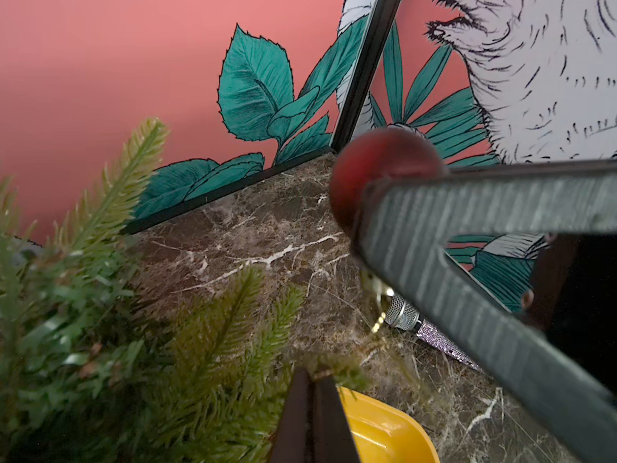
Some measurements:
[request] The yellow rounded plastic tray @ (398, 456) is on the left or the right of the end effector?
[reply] Hmm, right.
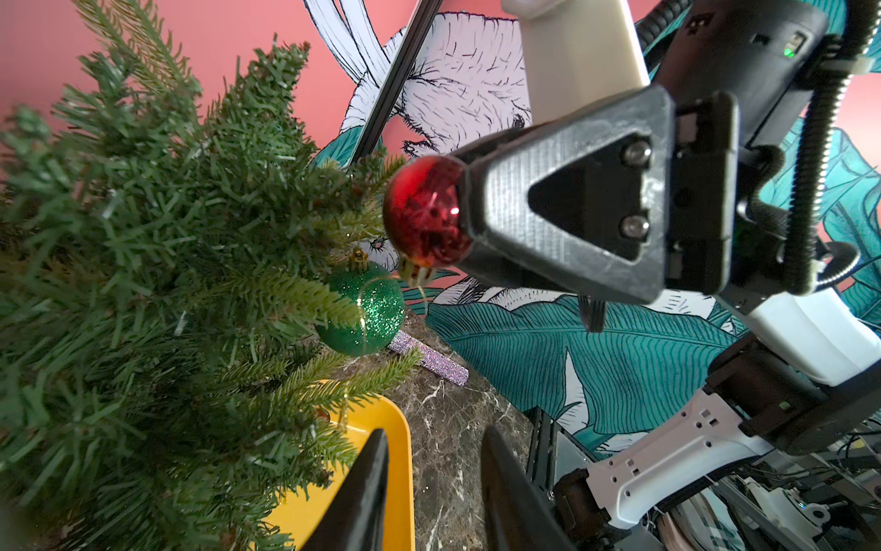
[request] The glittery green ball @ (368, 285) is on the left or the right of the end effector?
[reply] Hmm, left.
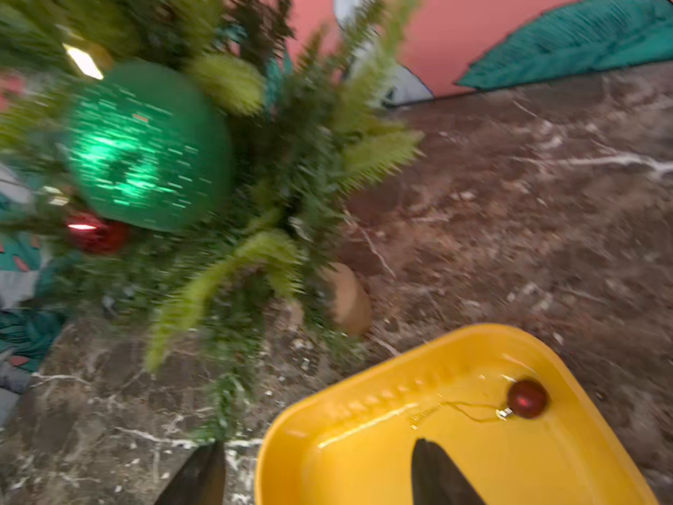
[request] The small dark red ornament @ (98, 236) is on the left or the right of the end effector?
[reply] Hmm, left.
